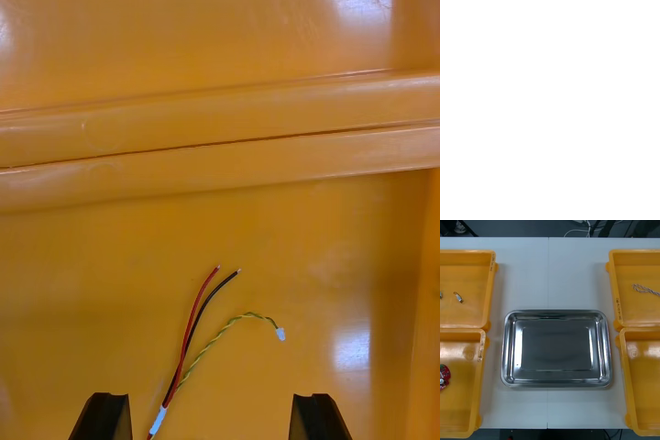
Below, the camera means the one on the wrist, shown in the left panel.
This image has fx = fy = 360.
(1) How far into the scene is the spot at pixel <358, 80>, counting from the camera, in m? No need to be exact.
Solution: Approximately 0.12 m.
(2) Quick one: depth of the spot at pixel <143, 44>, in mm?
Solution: Approximately 168 mm.
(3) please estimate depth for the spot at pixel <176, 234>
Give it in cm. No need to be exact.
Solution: Approximately 20 cm.
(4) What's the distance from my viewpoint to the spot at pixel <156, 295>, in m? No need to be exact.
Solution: Approximately 0.21 m.
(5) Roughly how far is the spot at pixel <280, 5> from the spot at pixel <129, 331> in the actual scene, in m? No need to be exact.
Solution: Approximately 0.19 m.
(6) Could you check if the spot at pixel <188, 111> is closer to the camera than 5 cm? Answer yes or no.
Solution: No.
